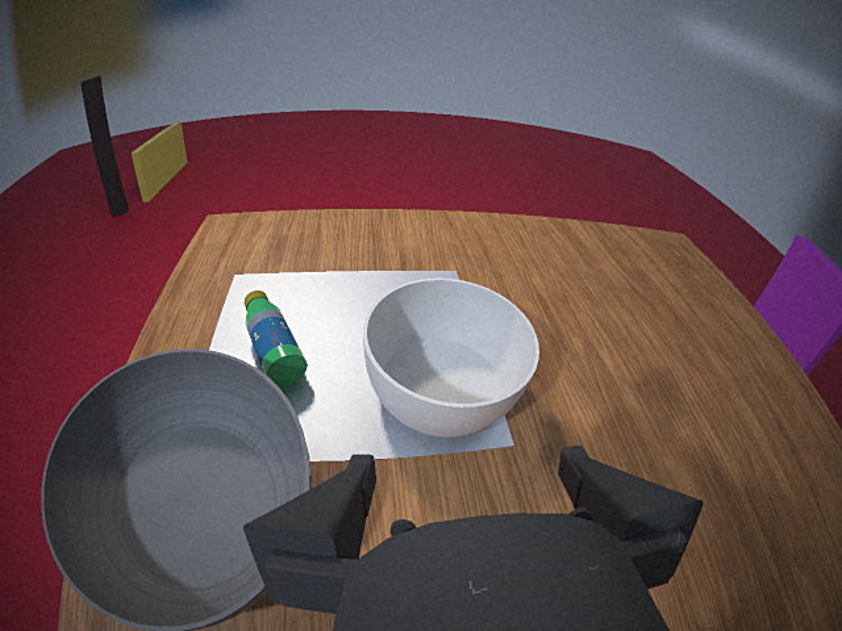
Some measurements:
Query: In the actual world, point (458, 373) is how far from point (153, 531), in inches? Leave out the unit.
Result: 13
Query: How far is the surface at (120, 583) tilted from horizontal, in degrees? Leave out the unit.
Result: 48
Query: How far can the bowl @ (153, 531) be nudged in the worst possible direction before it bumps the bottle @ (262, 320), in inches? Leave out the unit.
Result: 1
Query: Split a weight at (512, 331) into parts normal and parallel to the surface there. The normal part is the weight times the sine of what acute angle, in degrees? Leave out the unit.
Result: 5
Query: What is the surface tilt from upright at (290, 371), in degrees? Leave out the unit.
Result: 0
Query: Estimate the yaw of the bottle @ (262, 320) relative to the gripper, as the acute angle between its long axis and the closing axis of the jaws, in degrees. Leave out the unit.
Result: 56
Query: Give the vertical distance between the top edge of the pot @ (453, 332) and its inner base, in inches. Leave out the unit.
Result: 3
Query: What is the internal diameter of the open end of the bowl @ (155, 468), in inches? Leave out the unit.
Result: 9
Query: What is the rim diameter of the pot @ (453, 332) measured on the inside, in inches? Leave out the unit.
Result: 6
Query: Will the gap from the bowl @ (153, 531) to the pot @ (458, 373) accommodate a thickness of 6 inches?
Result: no
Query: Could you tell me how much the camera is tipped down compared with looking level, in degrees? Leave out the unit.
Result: 42
